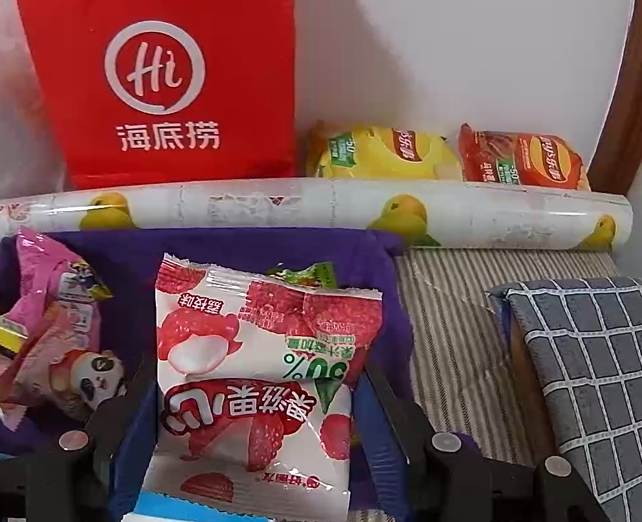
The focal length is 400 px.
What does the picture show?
A gripper is holding a fruit-printed packet above a purple container, surrounded by colourful snack packets, a white roll with yellow ducks and a grey checked cloth.

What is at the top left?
It is a red bag with a white circular "Hi" logo and white Chinese characters.

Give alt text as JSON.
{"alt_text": "A robot gripper holds a red-and-white lychee snack packet over a purple bin, with other snack packets, a white roll and a red bag behind it."}

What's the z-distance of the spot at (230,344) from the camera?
around 9.9 cm

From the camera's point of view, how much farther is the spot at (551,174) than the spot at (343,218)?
around 9.5 cm

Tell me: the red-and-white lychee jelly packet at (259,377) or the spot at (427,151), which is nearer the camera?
the red-and-white lychee jelly packet at (259,377)

